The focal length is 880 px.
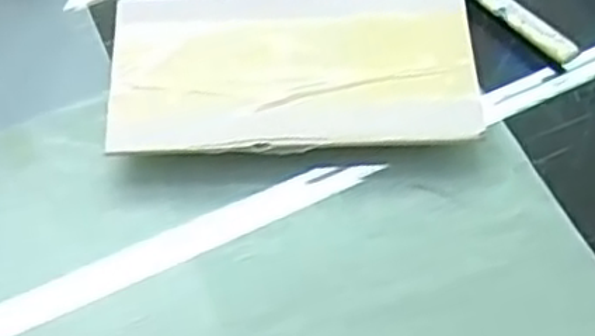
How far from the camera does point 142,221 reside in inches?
14.03

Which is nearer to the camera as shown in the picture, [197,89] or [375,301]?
[375,301]

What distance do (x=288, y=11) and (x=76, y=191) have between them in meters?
0.119

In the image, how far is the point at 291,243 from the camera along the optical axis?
0.341m

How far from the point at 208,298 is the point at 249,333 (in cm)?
2.1

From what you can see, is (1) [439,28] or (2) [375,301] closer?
(2) [375,301]

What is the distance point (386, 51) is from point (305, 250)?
93mm

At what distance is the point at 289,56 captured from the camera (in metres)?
0.371

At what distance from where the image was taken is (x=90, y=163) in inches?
14.34

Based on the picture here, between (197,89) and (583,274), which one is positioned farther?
(197,89)

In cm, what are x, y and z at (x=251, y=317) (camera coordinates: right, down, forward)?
(-1.7, 5.5, 32.8)

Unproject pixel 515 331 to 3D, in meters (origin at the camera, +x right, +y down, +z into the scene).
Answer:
(0.078, 0.058, 0.317)

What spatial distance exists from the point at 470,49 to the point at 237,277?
0.136 meters

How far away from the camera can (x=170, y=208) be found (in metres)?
0.356

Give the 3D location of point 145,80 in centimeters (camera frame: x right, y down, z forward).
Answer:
(-6.4, -3.6, 36.9)

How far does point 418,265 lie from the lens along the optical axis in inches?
13.09

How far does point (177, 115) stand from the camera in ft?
1.177

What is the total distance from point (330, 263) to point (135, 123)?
97mm

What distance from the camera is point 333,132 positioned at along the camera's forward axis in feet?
1.145

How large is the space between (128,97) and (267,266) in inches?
3.66

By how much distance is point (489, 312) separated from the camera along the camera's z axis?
32.1 cm
